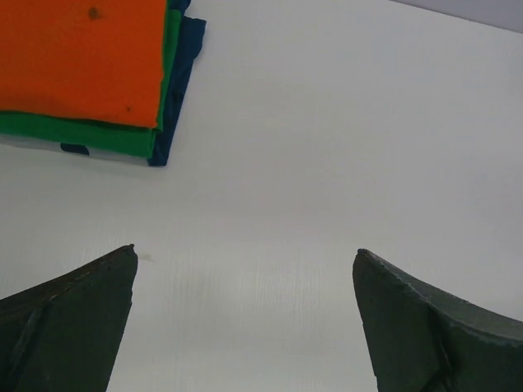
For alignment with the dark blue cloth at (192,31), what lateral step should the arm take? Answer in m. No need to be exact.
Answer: left 0.08 meters
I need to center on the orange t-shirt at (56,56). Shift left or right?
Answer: left
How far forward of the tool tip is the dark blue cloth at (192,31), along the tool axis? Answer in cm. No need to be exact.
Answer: 36 centimeters
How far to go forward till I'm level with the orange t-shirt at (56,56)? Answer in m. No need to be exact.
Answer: 0.23 meters
